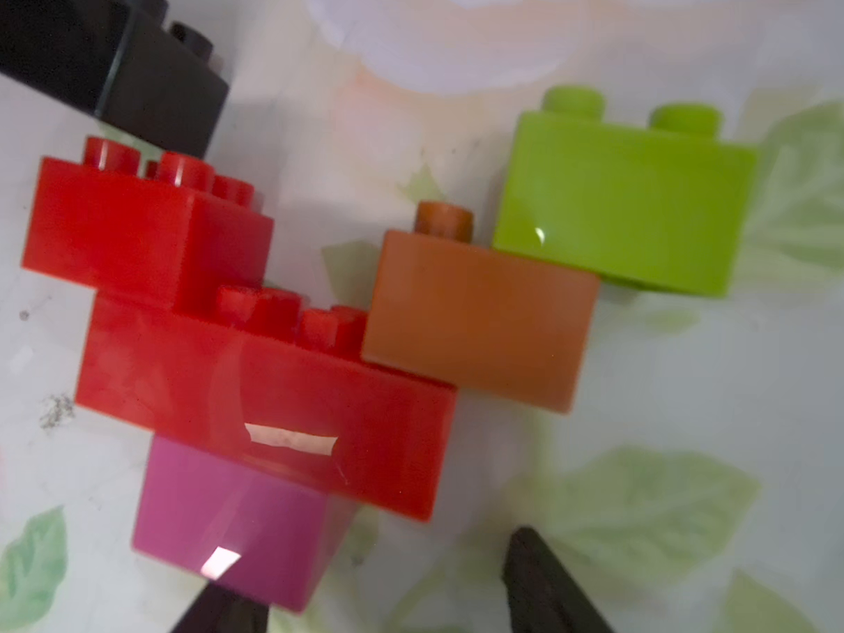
[request] remaining end effector advance to the black lego brick at (81, 43)? [metres]
[reply] roughly 0.028 m
[request] Left or right: which way must the jaws travel to line up with the black lego brick at (81, 43)?
[reply] left
[request] Self-check: in my camera frame, up or down to aim at the black lego brick at (81, 43)?
[reply] up
